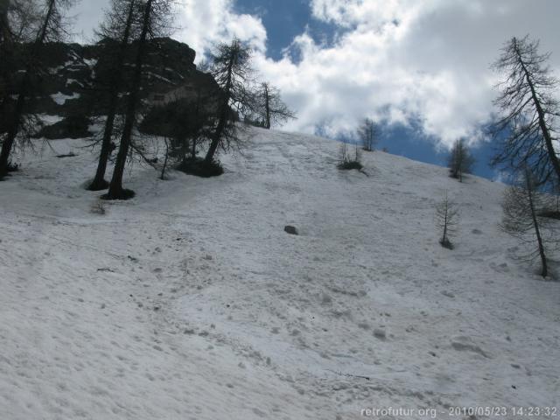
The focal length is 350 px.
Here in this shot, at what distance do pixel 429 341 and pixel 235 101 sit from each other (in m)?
21.4

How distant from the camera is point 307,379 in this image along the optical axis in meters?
7.32

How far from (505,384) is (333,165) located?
22707 mm

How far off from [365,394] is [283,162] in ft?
75.8

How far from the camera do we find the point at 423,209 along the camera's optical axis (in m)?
21.7

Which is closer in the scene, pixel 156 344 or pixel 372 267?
pixel 156 344

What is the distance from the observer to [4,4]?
12.4m

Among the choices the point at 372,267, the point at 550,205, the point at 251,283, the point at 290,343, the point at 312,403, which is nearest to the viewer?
the point at 312,403

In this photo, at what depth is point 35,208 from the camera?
47.5 feet

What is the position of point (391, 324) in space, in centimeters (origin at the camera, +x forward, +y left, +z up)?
(1016, -323, -331)

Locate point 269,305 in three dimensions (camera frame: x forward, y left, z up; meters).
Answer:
(9.95, 0.31, -2.72)

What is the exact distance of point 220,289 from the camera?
410 inches

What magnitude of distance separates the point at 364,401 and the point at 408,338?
3227mm

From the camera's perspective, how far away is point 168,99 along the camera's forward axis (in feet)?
125

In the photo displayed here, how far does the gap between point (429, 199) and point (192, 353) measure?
20.6 metres

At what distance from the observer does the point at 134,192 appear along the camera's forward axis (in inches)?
766

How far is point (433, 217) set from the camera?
66.7 ft

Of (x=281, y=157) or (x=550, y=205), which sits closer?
(x=550, y=205)

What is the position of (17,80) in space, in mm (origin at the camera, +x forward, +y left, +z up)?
(20172, 15063, 7419)

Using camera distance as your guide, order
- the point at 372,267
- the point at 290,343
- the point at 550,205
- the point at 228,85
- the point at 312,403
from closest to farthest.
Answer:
the point at 312,403, the point at 290,343, the point at 372,267, the point at 550,205, the point at 228,85

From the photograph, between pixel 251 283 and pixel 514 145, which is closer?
pixel 251 283

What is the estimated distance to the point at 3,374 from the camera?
4727 millimetres

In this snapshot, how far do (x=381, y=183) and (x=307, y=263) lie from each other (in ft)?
50.8
